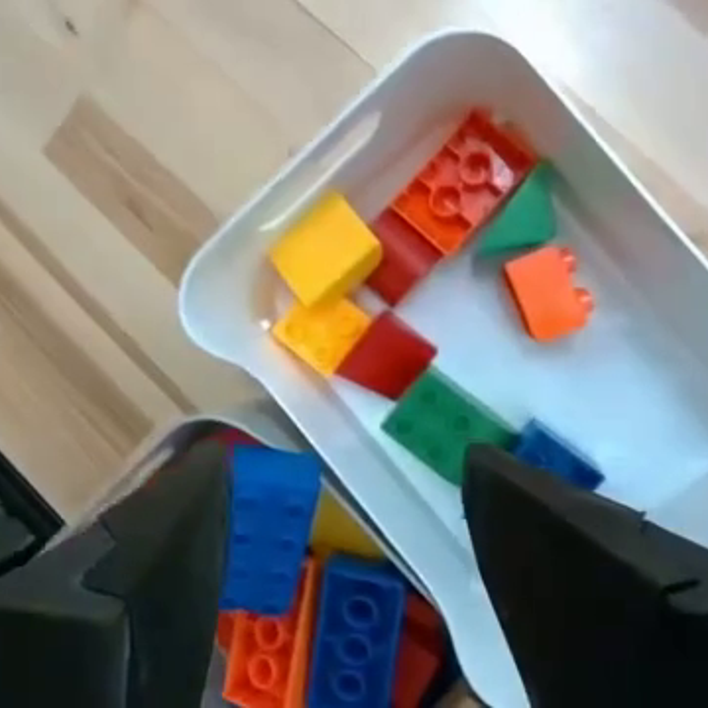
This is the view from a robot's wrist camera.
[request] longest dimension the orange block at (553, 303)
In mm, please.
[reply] Looks like 33 mm.
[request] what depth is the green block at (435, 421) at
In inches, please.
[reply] Roughly 10.5 in.
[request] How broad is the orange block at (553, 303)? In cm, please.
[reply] Around 2.1 cm, I'd say.
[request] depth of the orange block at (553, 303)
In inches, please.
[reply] It's about 9.3 in away.
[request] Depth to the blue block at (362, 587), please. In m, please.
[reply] 0.254 m or so.
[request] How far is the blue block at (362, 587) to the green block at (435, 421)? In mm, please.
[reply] Around 73 mm.
